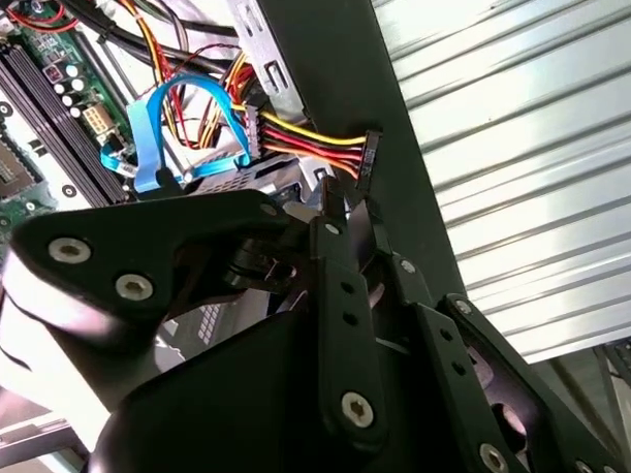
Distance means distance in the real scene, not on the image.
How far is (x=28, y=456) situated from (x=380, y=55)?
1.086 ft

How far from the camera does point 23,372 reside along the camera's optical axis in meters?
0.077

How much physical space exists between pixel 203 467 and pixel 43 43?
1.126 feet

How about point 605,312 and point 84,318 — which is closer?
point 84,318

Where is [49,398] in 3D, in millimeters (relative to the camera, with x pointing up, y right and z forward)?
(-29, -48, 73)

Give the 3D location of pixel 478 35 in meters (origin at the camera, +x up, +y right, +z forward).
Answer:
(0.151, 0.122, 0.304)

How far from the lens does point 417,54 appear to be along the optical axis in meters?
0.311

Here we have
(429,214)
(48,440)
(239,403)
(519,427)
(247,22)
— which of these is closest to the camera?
(239,403)

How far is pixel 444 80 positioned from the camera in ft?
1.051

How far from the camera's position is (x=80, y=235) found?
73 mm

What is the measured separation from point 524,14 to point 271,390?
33.6 cm

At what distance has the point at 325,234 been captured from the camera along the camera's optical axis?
0.381 feet

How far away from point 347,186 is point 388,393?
0.346 ft

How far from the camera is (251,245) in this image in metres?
0.106

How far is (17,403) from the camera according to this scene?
0.298 metres

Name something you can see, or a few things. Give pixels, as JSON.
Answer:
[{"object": "power cable", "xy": [298, 137]}]

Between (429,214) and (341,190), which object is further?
(429,214)

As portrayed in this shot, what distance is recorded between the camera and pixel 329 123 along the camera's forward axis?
0.534 feet
